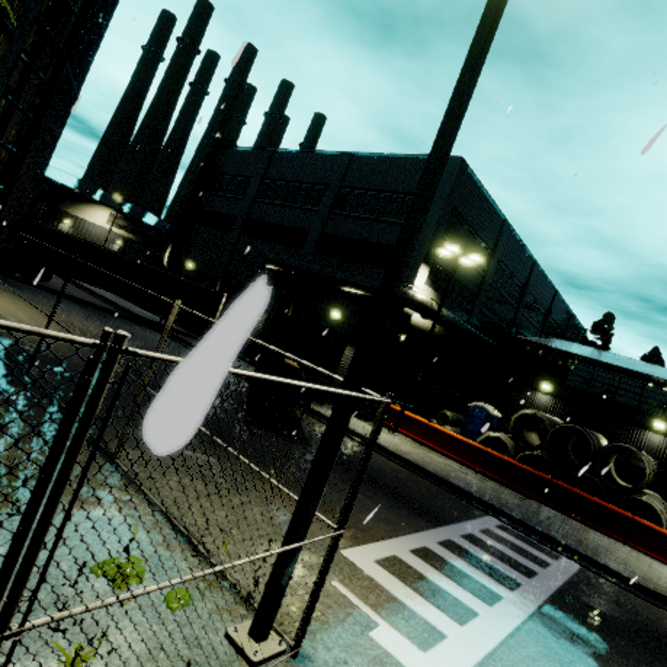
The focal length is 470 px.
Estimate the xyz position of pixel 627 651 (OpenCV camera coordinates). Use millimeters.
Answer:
(5710, 6135, 9072)

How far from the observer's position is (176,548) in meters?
6.76

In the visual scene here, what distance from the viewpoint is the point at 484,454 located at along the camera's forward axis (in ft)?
69.4

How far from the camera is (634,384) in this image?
2581cm

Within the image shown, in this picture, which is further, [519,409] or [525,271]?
[525,271]

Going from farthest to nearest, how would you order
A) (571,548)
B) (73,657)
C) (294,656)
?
(571,548), (294,656), (73,657)

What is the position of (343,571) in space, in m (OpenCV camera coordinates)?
(0.20, 4.00, 8.05)

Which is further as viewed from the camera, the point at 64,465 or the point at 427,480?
the point at 427,480

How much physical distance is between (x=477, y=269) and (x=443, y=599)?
2454 centimetres

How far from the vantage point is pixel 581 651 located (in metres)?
8.40

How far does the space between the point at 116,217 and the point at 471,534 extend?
5859 cm

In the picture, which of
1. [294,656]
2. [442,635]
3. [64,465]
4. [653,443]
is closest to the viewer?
[64,465]

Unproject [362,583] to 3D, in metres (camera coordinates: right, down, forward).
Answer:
(0.51, 4.15, 7.95)

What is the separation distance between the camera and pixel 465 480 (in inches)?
718

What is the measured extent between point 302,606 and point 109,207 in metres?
60.6

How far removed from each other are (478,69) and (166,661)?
7270 mm

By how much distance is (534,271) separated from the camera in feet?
122

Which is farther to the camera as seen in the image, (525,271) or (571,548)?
(525,271)

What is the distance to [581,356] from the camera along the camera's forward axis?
27473 mm

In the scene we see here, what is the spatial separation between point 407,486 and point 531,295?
2876 centimetres

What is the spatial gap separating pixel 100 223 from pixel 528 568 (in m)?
59.5

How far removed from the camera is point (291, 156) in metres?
33.6

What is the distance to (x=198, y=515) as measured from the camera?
7942 mm
